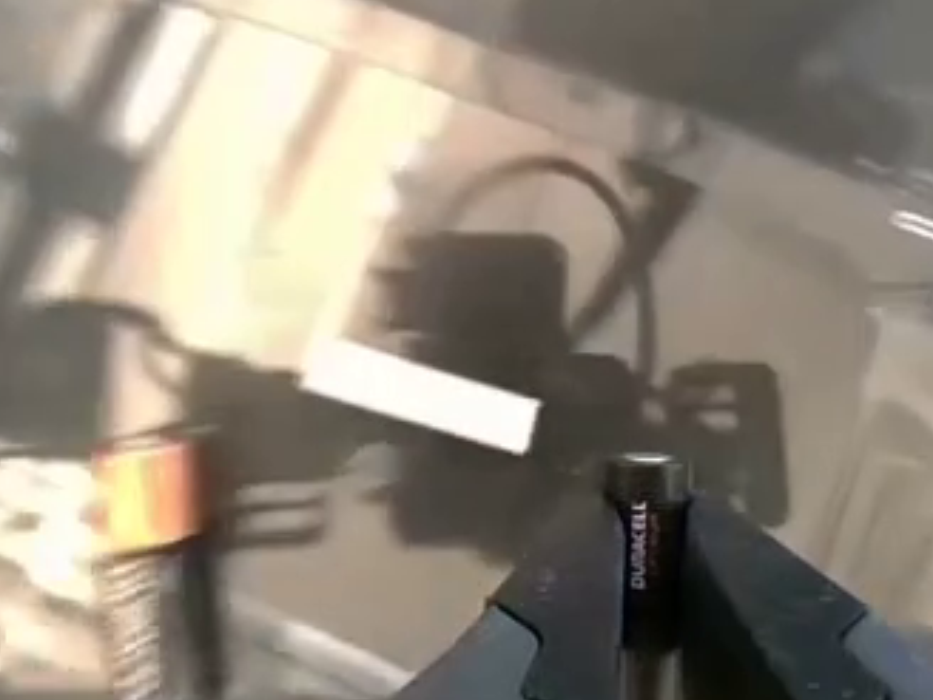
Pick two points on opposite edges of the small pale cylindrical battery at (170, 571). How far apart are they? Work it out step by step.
Real size ≈ 2.0 cm
Edge pixels: (96, 578), (212, 568)
Size in the image = √((212 − 96)² + (578 − 568)²) = 116 px
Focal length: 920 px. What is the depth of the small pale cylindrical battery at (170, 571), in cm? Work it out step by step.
Distance from the camera = focal length × real size ÷ size in the image = 920 × 2.0 ÷ 116 = 15.9 cm
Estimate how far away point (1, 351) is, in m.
0.157
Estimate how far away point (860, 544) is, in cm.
17.5
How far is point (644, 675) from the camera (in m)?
0.092
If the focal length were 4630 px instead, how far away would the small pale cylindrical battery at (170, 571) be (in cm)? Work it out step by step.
Distance from the camera = focal length × real size ÷ size in the image = 4630 × 2.0 ÷ 116 = 79.8 cm
